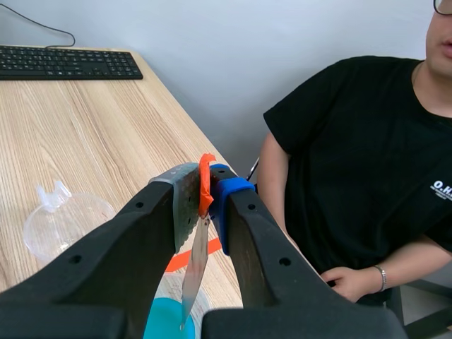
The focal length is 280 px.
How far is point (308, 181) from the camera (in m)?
0.673
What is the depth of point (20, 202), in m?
0.401
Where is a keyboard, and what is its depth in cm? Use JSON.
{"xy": [21, 63], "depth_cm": 60.0}
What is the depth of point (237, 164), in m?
1.089
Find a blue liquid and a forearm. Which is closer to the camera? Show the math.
Blue liquid: pixel (165, 314), depth ≈ 33.7 cm
Forearm: pixel (273, 162), depth ≈ 73.0 cm
Compare the depths: 33.7 < 73.0
Closer to the camera: blue liquid
